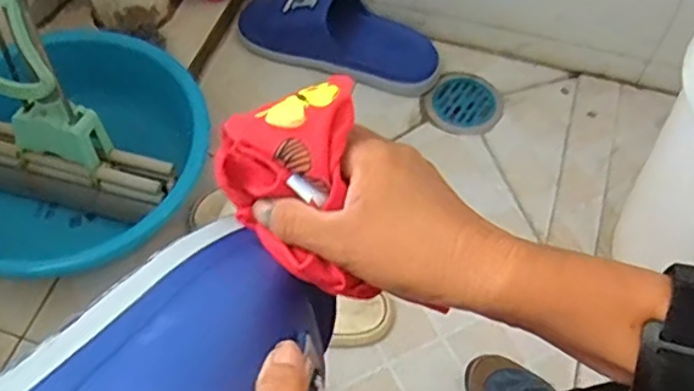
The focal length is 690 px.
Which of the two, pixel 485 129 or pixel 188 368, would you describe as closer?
pixel 188 368

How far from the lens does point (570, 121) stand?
986mm

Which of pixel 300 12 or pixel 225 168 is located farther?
pixel 300 12

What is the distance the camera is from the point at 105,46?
917 millimetres

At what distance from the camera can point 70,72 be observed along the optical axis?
956 mm

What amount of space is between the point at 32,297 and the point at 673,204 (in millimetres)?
734

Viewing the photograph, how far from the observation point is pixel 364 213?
1.019 feet

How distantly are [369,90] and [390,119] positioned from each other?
0.175ft

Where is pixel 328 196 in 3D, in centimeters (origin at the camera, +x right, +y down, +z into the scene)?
(-0.9, 0.1, 32.5)

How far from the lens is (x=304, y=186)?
327mm

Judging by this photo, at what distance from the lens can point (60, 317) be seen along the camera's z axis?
83.7cm

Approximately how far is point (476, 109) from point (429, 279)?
75.7cm

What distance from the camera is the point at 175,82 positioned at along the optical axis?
88.8cm

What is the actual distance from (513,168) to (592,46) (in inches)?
9.05

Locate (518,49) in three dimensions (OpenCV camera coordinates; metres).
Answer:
(0.258, -0.221, 1.043)

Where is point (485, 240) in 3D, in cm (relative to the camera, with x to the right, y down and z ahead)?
(6.0, 2.0, 30.3)

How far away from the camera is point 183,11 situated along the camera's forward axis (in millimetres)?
1001

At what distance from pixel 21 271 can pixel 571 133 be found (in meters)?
0.72

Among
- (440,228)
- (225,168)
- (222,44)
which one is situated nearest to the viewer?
(440,228)

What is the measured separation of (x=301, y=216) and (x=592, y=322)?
135 mm

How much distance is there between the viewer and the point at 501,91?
1.06 meters

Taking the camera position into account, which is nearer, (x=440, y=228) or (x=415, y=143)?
(x=440, y=228)

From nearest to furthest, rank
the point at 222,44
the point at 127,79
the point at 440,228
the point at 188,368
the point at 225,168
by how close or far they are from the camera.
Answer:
the point at 188,368
the point at 440,228
the point at 225,168
the point at 127,79
the point at 222,44
